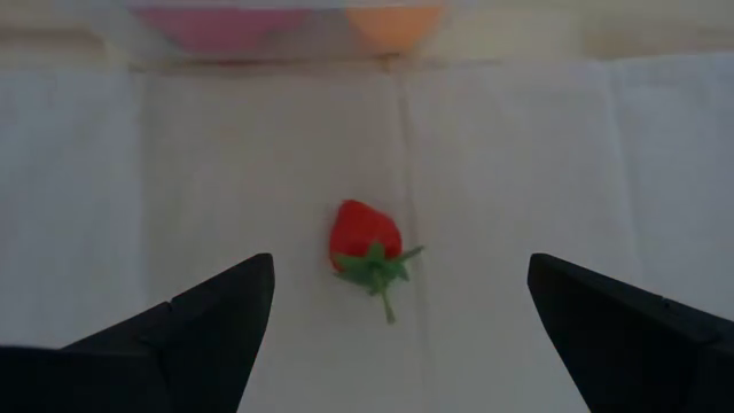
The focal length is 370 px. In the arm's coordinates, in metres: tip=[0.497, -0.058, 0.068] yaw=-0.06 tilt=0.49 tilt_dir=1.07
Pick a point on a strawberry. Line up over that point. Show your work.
Strawberry: at (366, 243)
Where the gripper would land: (374, 265)
Error right in the picture ≈ -0.003 m
Error up in the picture ≈ 0.009 m
Picture right, in the arm's axes = (cos(yaw), sin(yaw)) = (cos(-0.06), sin(-0.06)) = (0.998, -0.060)
Picture up, in the arm's axes = (-sin(yaw), cos(yaw)) = (0.060, 0.998)
Move = error right * picture right + error up * picture up = -0.003 * (0.998, -0.060) + 0.009 * (0.060, 0.998) = (-0.002, 0.009) m
Goal = tip + move = (0.497, -0.058) + (-0.002, 0.009) = (0.495, -0.049) m
Distance to move = sqrt((-0.002)^2 + 0.009^2) = 0.009 m
Lined up before the move (within 0.02 m)? 0.009 < 0.02, so yes
